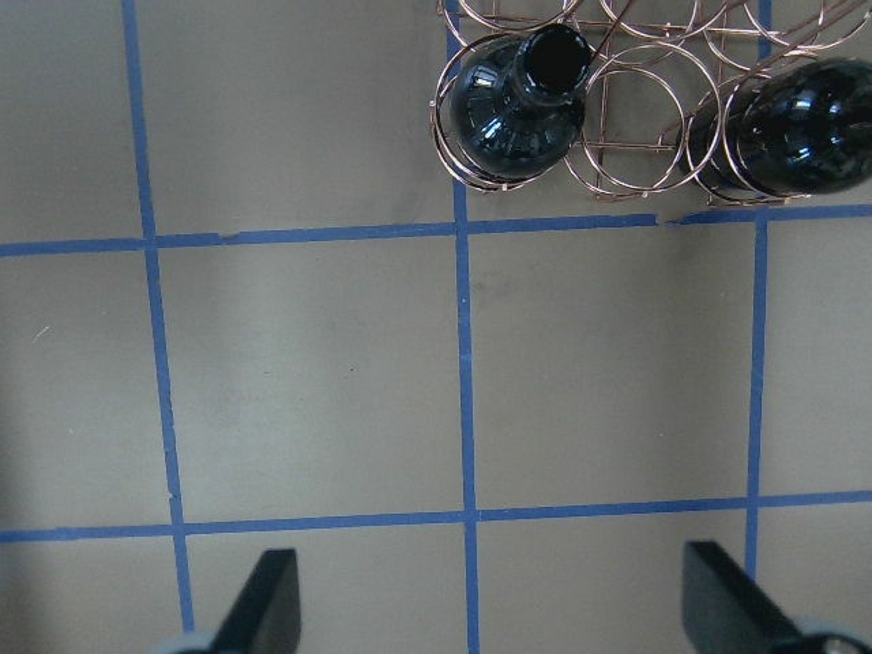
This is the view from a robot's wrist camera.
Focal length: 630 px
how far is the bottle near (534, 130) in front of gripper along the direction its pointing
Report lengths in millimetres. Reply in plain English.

Depth-wise, along the approach, the bottle near (534, 130) lies in front of the fingers by 159 mm.

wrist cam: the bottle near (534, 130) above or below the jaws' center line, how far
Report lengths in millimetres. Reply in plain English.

In the end effector frame, the vertical misalignment between the approach axis and the bottle near (534, 130) is 140 mm up.

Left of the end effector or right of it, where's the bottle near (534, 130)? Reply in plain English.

Horizontally, the bottle near (534, 130) is offset from the gripper to the right.

